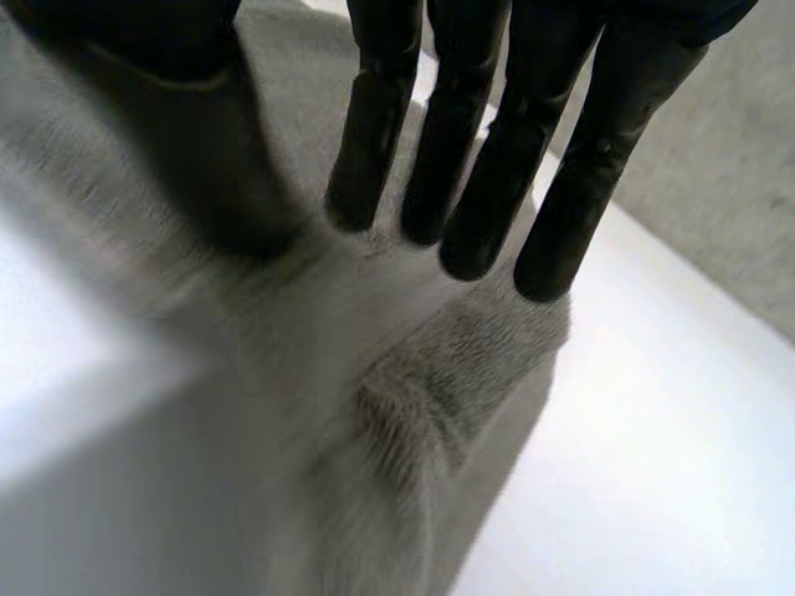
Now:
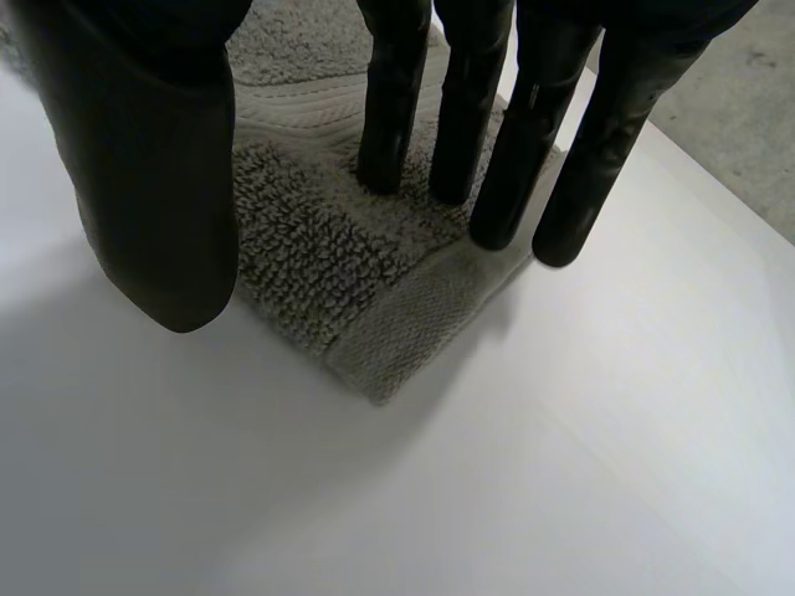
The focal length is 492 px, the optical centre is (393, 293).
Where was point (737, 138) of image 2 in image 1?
[766, 274]
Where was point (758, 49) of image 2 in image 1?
[780, 195]
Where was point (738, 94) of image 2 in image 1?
[764, 235]
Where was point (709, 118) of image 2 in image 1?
[737, 254]
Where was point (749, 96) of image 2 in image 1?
[775, 236]
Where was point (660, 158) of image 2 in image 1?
[694, 302]
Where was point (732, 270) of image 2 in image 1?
[786, 442]
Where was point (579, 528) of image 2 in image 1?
out of view
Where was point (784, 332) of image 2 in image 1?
out of view
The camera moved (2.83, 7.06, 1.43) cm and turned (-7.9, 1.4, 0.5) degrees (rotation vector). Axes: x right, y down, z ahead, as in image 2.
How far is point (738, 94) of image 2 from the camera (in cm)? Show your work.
Same point in image 1: (764, 235)
Lens distortion: small
With the camera's turn undone = (764, 235) rotated by (7.9, -1.4, -0.5) degrees = (754, 163)
Shift in y = 163 - 94 = 69 px
Pixels from centre = 163 - 293 = -130 px
Depth = (focal length * move down - pixels from centre * move ahead) / shift = (492 * 7.06 - (-130) * 1.43) / 69 = (3473.52 - (-185.9)) / 69 = 3659.42 / 69 = 53.0 cm
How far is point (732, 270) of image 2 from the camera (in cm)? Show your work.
Same point in image 1: (786, 442)
Lens distortion: small
With the camera's turn undone = (786, 442) rotated by (7.9, -1.4, -0.5) degrees = (756, 365)
Shift in y = 365 - 270 = 95 px
Pixels from centre = 365 - 293 = 72 px
Depth = (focal length * move down - pixels from centre * move ahead) / shift = (492 * 7.06 - 72 * 1.43) / 95 = (3473.52 - 102.96) / 95 = 3370.56 / 95 = 35.5 cm
